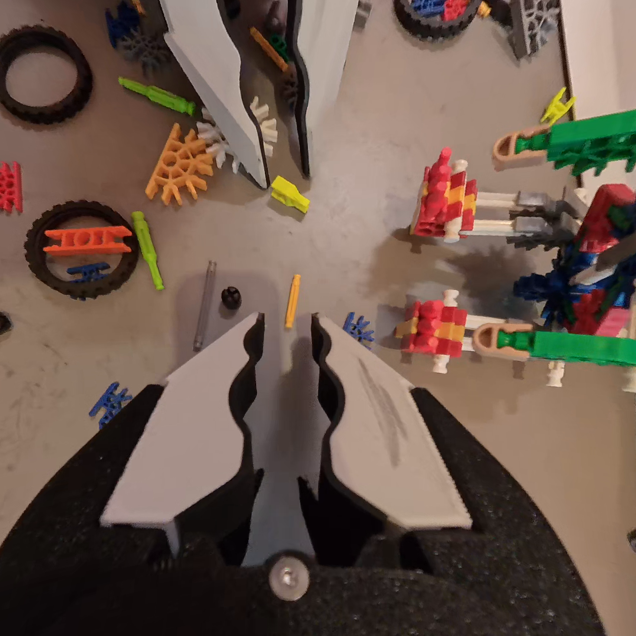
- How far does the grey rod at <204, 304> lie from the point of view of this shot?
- about 159 millimeters
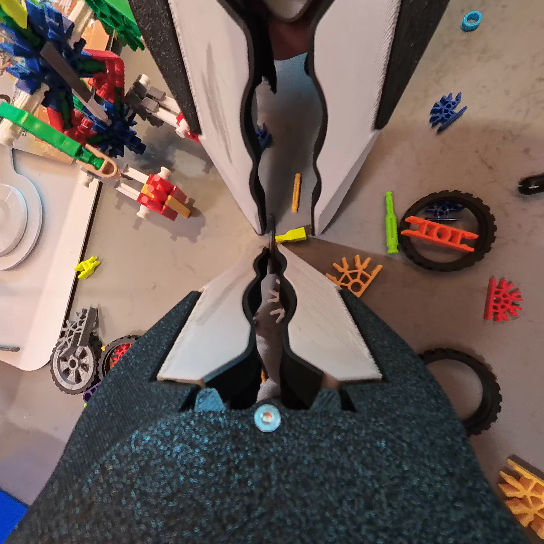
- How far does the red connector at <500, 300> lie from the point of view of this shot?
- about 122 millimeters
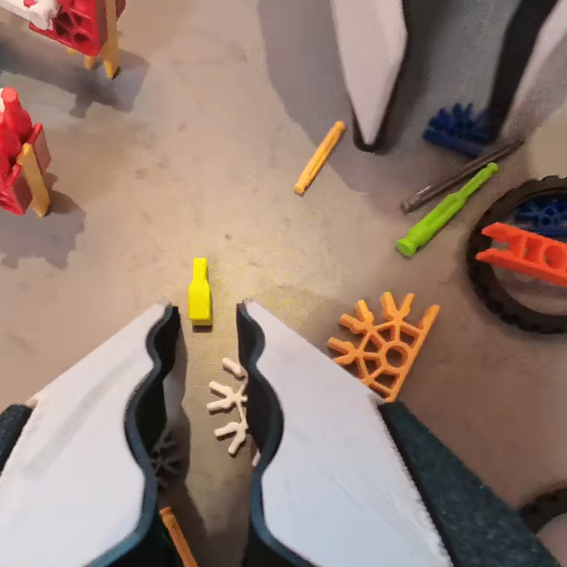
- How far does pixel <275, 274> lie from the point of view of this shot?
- about 159 millimeters
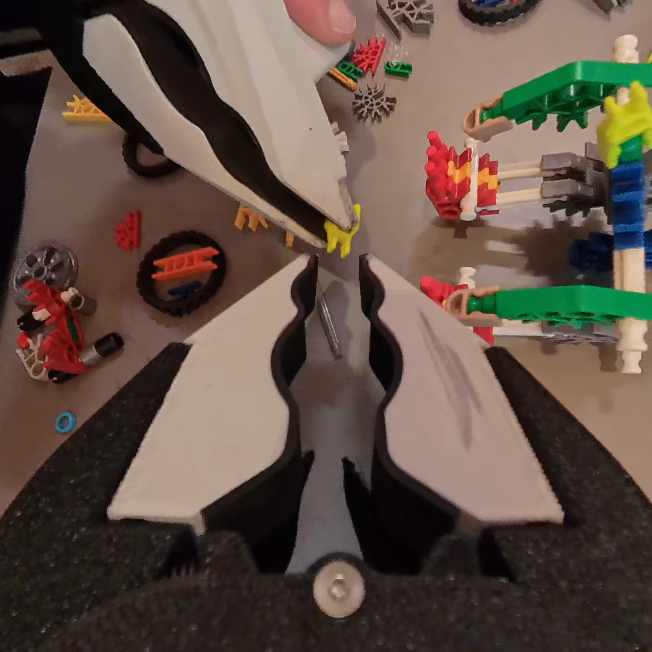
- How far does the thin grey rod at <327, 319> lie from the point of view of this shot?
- about 198 millimeters
